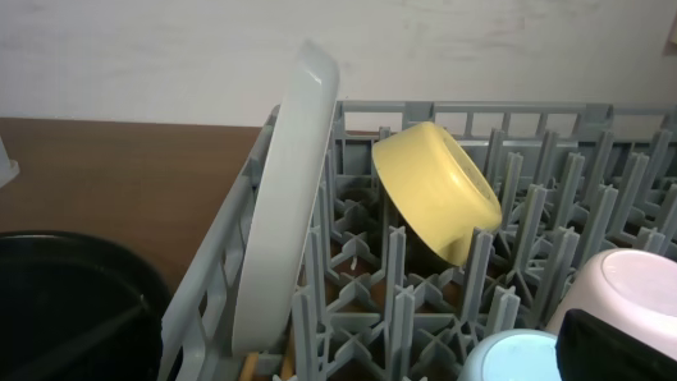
Judging from the image, how far is the spot at pixel (126,353) from the plate at (287,205), in inches? No need to be exact. Digits only.
4
What distance separates the blue cup at (515,376) from the camera, in inches? No need to be exact. Digits only.
6
Compute the depth of the yellow bowl at (437,191) in camera coordinates. Measure in inches. No need to be exact. Digits only.
11
Would the spot at pixel (179,365) be farther from the viewpoint than the pink cup at (643,299)? Write 1 for yes and 0 for no.
1
Find the real distance, not the image one, between the yellow bowl at (437,191) and the blue cup at (515,376). Measure in inches. No need to be exact. Digits only.
6
The plate at (287,205) and the spot at pixel (431,26): which one is nearer to the camera?
plate at (287,205)
